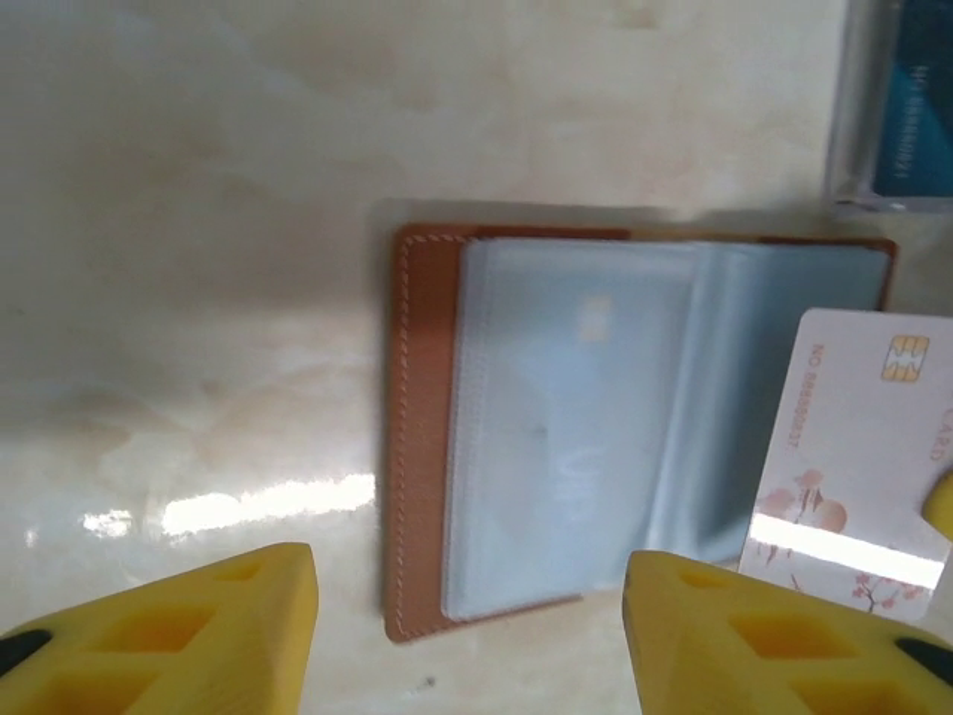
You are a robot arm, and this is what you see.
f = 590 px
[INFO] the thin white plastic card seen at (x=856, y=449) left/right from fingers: 10 cm right
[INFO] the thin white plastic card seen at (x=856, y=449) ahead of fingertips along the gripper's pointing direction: 5 cm
